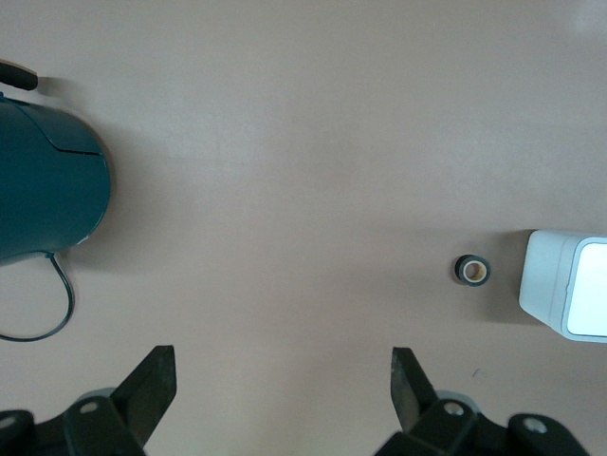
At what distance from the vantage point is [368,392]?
65.7cm

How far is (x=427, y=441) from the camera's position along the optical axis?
87mm

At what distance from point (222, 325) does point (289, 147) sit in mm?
324

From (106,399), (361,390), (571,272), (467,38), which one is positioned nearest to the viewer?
(106,399)

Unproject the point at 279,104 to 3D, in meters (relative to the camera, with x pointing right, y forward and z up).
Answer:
(-0.044, 0.589, 0.204)

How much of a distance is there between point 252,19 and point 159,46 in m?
0.15

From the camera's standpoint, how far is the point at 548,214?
2.014 feet

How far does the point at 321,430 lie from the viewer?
667 mm

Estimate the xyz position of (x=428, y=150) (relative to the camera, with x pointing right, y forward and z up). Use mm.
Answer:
(199, 599, 133)

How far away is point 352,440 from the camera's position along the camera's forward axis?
669 millimetres

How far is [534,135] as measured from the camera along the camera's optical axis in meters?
0.60

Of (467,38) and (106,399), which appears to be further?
(467,38)

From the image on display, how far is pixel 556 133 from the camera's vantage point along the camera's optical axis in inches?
23.48

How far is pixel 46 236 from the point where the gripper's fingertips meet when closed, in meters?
0.46

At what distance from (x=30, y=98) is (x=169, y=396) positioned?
25.48 inches

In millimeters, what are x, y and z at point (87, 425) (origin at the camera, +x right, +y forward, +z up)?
(-58, 97, -52)

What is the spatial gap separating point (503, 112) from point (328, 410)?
1.939 feet

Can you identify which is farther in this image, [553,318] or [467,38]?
[467,38]

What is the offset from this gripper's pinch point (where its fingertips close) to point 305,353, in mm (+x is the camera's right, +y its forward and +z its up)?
(9, 482, -152)

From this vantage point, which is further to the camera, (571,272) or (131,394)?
(571,272)

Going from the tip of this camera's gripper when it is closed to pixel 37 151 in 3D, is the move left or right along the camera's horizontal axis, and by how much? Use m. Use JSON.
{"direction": "left", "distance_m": 0.313}

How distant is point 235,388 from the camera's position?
655mm

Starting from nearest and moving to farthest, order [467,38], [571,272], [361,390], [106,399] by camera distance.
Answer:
[106,399]
[571,272]
[467,38]
[361,390]

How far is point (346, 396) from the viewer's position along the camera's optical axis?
657 mm

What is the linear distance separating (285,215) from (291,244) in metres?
0.05

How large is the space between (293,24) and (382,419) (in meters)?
0.69

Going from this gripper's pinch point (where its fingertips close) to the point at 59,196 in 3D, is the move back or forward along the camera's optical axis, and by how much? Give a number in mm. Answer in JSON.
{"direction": "forward", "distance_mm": 306}
